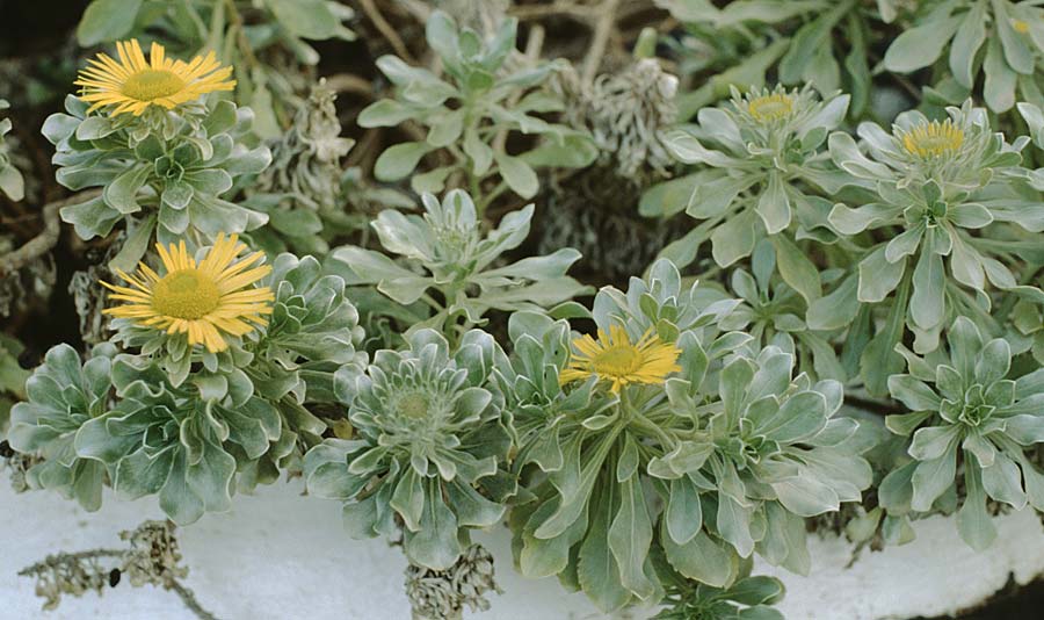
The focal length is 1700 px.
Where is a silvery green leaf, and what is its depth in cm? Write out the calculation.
Position in the image: (632, 539)
Endpoints: (629, 478), (638, 597)
Apparent size = sqrt((638 - 629)^2 + (597 - 478)^2) = 119 px
True size: about 3.6 cm
Distance from the camera = focal length * true size / apparent size = 1700 * 3.6 / 119 = 51.4 cm
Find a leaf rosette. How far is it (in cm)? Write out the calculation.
Position in the image: (420, 448)
Endpoints: (406, 555), (443, 339)
Apparent size = sqrt((443 - 406)^2 + (555 - 339)^2) = 219 px
True size: about 6.6 cm
Distance from the camera = focal length * true size / apparent size = 1700 * 6.6 / 219 = 51.2 cm
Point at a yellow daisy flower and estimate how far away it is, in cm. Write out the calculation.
Position in the image: (198, 293)
Endpoints: (113, 297), (270, 290)
Apparent size = sqrt((270 - 113)^2 + (297 - 290)^2) = 157 px
True size: about 4.5 cm
Distance from the camera = focal length * true size / apparent size = 1700 * 4.5 / 157 = 48.7 cm
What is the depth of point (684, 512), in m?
0.52
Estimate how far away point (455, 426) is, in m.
0.51
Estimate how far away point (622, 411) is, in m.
0.53
